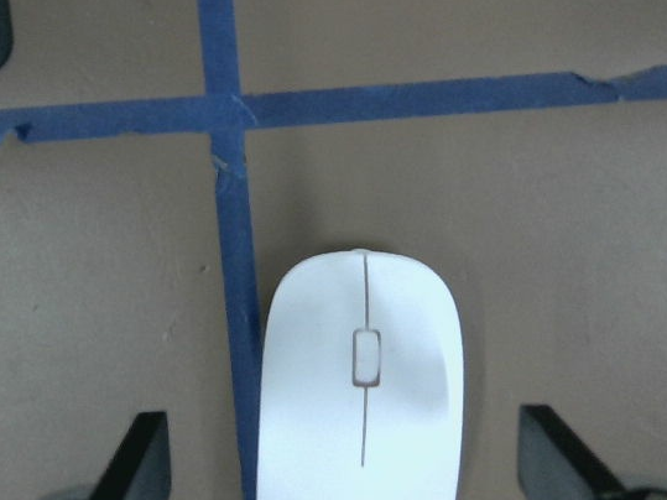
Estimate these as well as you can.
If the gripper moves 2 centimetres in the direction it points, is it still short of the mouse at pixel (361, 405), or not? True or false?
False.

Could you tell me how far to the left or right the mouse at pixel (361, 405) is from the fingers?
Right 0.7 centimetres.

In the gripper frame, how far must I translate up or down so I'm aligned with the mouse at pixel (361, 405)?
Up 0.1 centimetres.

